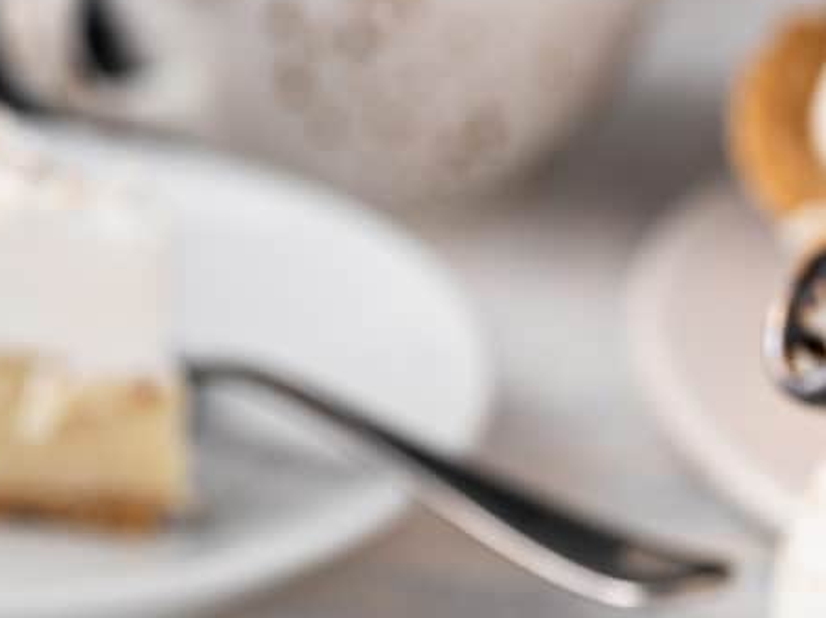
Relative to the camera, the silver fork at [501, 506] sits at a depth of 810 mm.
